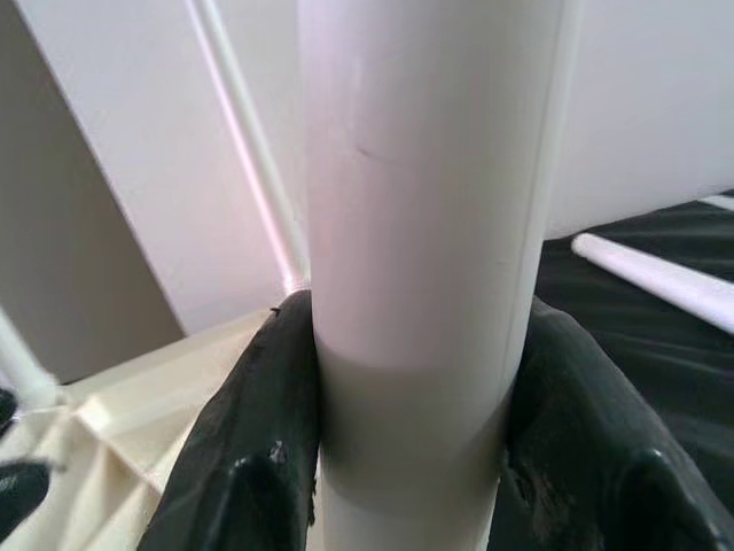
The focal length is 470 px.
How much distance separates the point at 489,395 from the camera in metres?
0.07

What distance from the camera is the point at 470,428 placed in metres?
0.07

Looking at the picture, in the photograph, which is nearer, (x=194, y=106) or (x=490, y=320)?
(x=490, y=320)

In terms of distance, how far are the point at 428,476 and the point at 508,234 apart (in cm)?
3.9

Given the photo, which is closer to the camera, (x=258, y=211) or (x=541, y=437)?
(x=541, y=437)

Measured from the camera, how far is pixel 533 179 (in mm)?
60

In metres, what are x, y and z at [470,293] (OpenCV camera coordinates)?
(0.014, 0.003, 0.060)

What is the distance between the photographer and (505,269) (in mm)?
61

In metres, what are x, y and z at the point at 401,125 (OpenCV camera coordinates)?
(0.004, -0.017, 0.056)

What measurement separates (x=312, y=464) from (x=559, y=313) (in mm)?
44

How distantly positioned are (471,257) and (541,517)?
37mm

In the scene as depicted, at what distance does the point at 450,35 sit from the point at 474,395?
0.05 metres

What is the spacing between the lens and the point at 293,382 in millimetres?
65

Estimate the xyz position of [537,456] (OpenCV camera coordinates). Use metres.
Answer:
(0.024, 0.026, 0.066)

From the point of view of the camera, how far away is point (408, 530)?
77 mm

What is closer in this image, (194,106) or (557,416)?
(557,416)

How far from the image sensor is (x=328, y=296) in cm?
6.7

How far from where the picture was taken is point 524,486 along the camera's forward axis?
6.8 centimetres

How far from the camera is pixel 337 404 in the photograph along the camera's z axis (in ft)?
0.23
